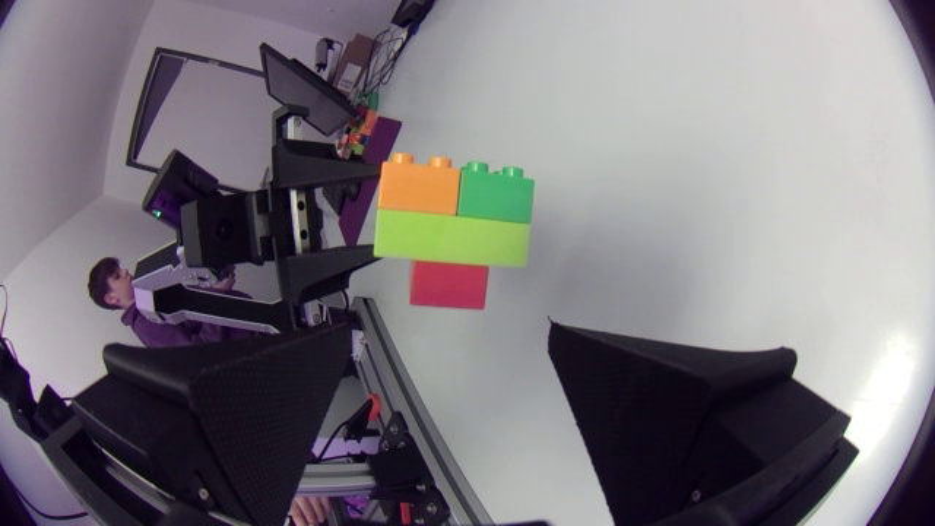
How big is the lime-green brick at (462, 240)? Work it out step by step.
True size ≈ 6.1 cm
Edge pixels: (376, 232), (526, 246)
Apparent size = √((526 − 376)² + (246 − 232)²) = 151 px
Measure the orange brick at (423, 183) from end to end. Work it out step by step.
True size ≈ 3.1 cm
Edge pixels: (379, 180), (458, 187)
Apparent size = √((458 − 379)² + (187 − 180)²) = 79 px
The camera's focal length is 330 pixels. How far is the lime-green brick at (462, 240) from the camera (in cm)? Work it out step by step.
Depth = focal length × true size ÷ apparent size = 330 × 6.1 ÷ 151 = 13.3 cm
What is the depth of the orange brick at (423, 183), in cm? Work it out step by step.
Depth = focal length × true size ÷ apparent size = 330 × 3.1 ÷ 79 = 12.9 cm
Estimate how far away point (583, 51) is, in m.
0.30
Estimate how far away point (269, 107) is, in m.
2.01
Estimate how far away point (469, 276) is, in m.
0.14
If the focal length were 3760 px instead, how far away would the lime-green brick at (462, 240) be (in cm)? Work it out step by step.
Depth = focal length × true size ÷ apparent size = 3760 × 6.1 ÷ 151 = 151.9 cm
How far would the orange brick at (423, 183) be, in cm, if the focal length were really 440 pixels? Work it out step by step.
Depth = focal length × true size ÷ apparent size = 440 × 3.1 ÷ 79 = 17.3 cm
